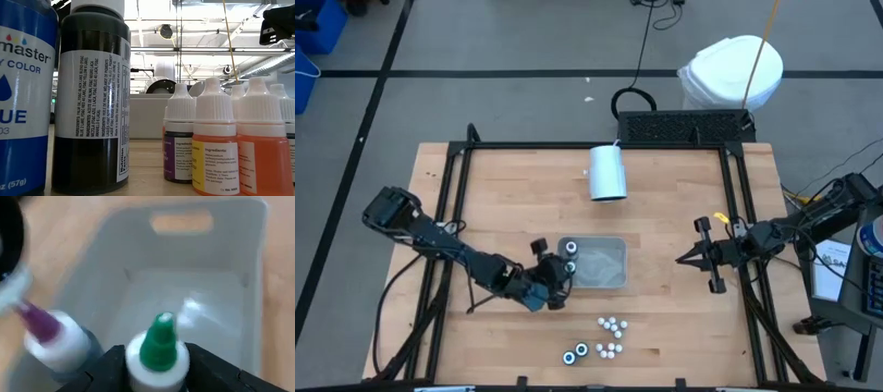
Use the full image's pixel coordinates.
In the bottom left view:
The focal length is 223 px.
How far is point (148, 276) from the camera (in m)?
0.241
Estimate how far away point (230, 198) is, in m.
0.184
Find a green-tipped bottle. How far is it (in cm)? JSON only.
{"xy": [158, 365], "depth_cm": 8.2}
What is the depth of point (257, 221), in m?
0.173
